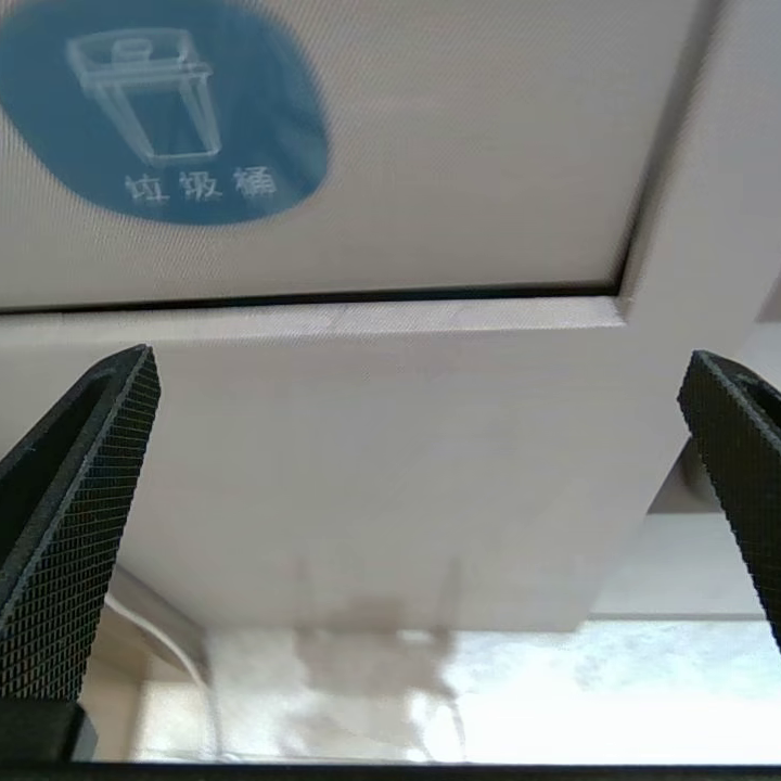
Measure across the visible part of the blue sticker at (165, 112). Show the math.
Actual span ≈ 8.9 cm
Edge pixels: (5, 112), (322, 112)
Span in the image = 322 − 5 = 317 px
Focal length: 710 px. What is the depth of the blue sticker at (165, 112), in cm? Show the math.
Depth = focal length × actual span ÷ span in the image = 710 × 8.9 ÷ 317 = 19.9 cm
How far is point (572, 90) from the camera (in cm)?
19.4
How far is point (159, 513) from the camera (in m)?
0.420
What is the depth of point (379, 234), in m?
0.244
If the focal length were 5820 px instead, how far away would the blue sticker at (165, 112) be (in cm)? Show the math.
Depth = focal length × actual span ÷ span in the image = 5820 × 8.9 ÷ 317 = 163.4 cm
